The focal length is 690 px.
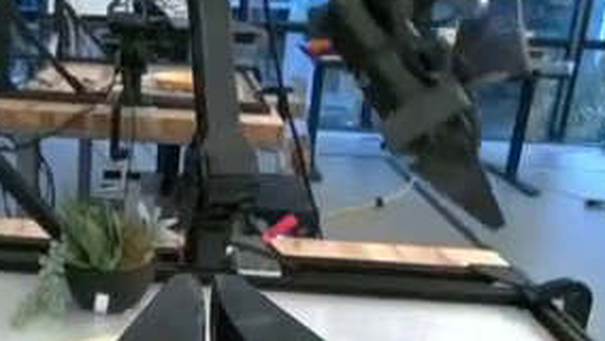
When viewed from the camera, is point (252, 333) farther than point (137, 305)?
No

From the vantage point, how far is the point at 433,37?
520 millimetres

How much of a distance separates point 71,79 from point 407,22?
173.6 cm

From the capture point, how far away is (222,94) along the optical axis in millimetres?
759

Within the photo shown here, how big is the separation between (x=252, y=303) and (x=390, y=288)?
29.93 inches

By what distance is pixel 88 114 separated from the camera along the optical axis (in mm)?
1763

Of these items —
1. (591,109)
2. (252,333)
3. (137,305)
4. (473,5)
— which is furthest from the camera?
(591,109)

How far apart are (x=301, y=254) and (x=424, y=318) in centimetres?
17.6

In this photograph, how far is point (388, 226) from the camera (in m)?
3.500

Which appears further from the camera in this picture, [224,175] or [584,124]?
[584,124]

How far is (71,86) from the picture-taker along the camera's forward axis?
2.055 meters

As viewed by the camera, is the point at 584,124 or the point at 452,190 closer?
the point at 452,190

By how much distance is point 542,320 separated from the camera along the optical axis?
822mm

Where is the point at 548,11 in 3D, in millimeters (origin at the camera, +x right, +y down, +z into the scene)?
(1536, -1017, 4916)

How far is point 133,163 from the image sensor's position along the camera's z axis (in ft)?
5.853

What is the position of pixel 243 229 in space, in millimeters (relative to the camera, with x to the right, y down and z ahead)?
(-76, 74, 874)

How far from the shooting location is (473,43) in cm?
52.5

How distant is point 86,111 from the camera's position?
1767mm

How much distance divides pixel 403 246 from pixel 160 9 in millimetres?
1105

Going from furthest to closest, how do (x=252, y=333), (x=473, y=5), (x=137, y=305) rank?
1. (x=137, y=305)
2. (x=473, y=5)
3. (x=252, y=333)

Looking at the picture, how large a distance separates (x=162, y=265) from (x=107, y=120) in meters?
1.059

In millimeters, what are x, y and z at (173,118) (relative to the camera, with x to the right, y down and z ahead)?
(-332, -134, 1757)

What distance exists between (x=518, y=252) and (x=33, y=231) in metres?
3.092
